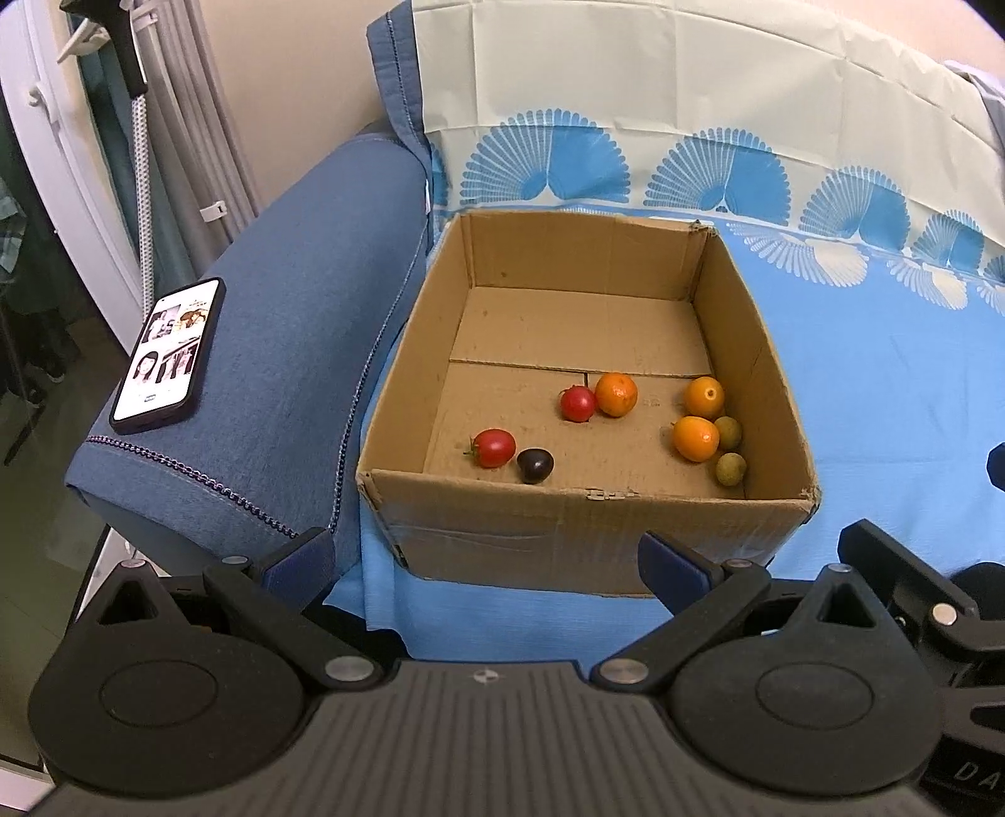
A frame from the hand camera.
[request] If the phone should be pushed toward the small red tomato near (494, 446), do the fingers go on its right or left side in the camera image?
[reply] left
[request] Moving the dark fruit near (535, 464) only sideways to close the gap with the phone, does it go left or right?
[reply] left
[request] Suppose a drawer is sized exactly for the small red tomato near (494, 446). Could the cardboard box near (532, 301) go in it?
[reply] no
